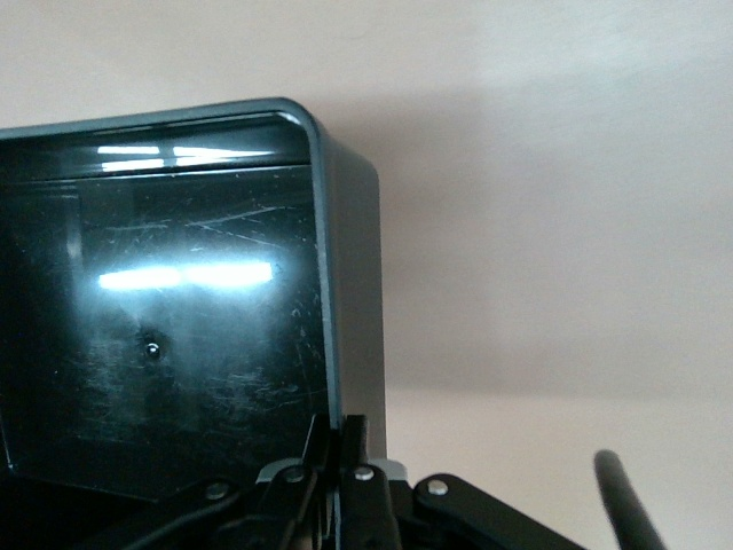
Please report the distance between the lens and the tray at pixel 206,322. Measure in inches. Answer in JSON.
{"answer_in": 11.0}
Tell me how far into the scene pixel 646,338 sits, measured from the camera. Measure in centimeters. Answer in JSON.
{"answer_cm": 36.1}
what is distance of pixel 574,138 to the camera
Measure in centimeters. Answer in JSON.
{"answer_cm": 32.2}
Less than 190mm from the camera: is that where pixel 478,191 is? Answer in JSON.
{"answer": false}
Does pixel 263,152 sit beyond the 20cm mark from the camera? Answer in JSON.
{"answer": true}
